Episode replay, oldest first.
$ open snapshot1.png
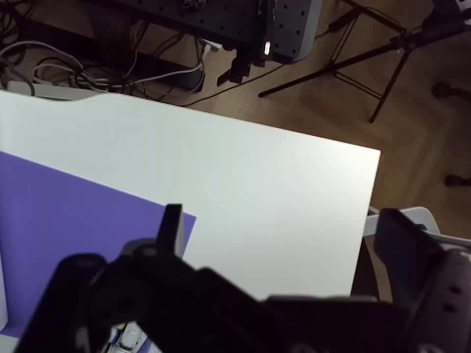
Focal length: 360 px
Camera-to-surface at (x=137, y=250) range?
The surface at (x=137, y=250) sits 0.115 m from the camera.
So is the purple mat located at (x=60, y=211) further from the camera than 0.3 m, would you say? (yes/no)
Yes.
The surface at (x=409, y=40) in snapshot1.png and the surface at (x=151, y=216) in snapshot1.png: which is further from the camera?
From the camera's viewpoint, the farther of the surface at (x=409, y=40) in snapshot1.png and the surface at (x=151, y=216) in snapshot1.png is the surface at (x=409, y=40) in snapshot1.png.
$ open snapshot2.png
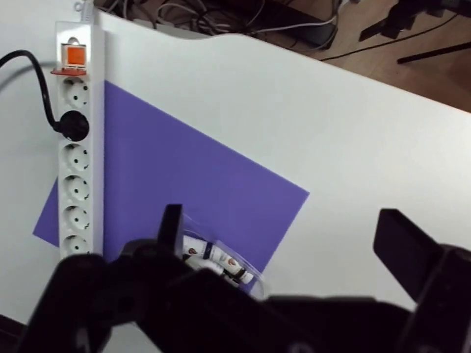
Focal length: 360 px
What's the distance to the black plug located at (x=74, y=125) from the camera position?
From the look of it, the black plug located at (x=74, y=125) is 0.447 m from the camera.
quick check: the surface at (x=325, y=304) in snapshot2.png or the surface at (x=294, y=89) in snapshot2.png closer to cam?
Of the surface at (x=325, y=304) in snapshot2.png and the surface at (x=294, y=89) in snapshot2.png, the shallower in depth is the surface at (x=325, y=304) in snapshot2.png.
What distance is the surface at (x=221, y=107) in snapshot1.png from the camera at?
The surface at (x=221, y=107) in snapshot1.png lies at roughly 1.343 m from the camera.
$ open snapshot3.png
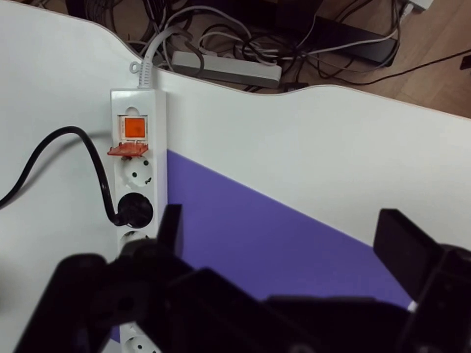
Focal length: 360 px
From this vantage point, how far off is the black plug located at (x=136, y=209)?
Seen from the camera, the black plug located at (x=136, y=209) lies at a depth of 0.373 m.
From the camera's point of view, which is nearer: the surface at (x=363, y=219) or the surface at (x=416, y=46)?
Of the surface at (x=363, y=219) and the surface at (x=416, y=46), the camera is closer to the surface at (x=363, y=219).
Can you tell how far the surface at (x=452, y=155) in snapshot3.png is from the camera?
From where the picture was taken, the surface at (x=452, y=155) in snapshot3.png is about 0.386 m away.
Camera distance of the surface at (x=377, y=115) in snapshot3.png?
The depth of the surface at (x=377, y=115) in snapshot3.png is 0.384 m.
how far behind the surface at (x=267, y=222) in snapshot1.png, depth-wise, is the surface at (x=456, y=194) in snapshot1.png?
Relative to the surface at (x=267, y=222) in snapshot1.png, the surface at (x=456, y=194) in snapshot1.png is further back by 1.037 m.
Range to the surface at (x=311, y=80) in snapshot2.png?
The depth at the surface at (x=311, y=80) in snapshot2.png is 0.483 m.
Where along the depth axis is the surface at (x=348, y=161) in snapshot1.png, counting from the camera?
From the look of it, the surface at (x=348, y=161) in snapshot1.png is 0.659 m from the camera.
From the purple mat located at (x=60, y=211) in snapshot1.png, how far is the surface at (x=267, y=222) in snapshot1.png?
The straight-line distance between the purple mat located at (x=60, y=211) in snapshot1.png and the surface at (x=267, y=222) in snapshot1.png is 0.333 m.
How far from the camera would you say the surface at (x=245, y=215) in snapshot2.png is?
Looking through the camera, the surface at (x=245, y=215) in snapshot2.png is about 0.521 m away.
